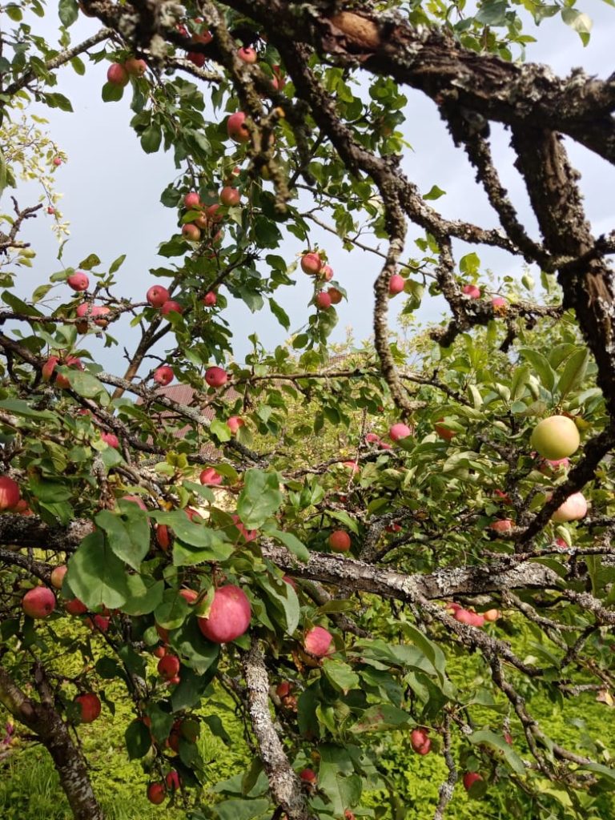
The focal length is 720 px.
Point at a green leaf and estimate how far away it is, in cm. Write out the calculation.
Position in the image: (98, 574)
Edge pixels: (86, 536), (110, 608)
Size in the image = √((110 - 86)² + (608 - 536)²) = 76 px
Actual size ≈ 7.7 cm
Depth = focal length × actual size / size in the image = 720 × 7.7 / 76 = 72.9 cm
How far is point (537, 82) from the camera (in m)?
0.560
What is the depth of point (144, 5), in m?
0.569
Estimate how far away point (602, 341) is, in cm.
57.5
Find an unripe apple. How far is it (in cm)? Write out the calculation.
Position in the image: (227, 615)
Edge pixels: (212, 642), (240, 588)
Size in the image = √((240 - 212)² + (642 - 588)²) = 61 px
Actual size ≈ 6.5 cm
Depth = focal length × actual size / size in the image = 720 × 6.5 / 61 = 76.7 cm
